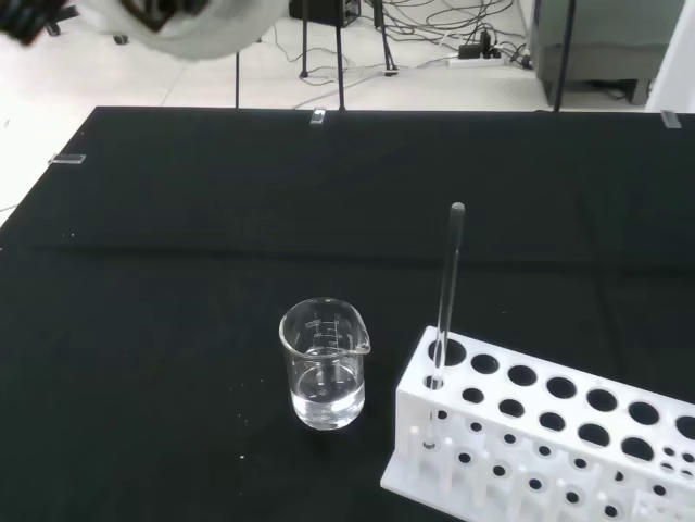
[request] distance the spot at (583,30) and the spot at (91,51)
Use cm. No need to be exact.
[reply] Looks like 205 cm.
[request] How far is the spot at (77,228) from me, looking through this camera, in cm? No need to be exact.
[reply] Around 80 cm.
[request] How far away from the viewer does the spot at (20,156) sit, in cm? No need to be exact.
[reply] About 231 cm.
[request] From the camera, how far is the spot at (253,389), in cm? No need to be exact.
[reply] Maybe 61 cm.
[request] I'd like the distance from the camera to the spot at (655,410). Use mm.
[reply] It's roughly 478 mm from the lens.
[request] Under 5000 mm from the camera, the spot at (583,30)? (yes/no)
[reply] Yes.
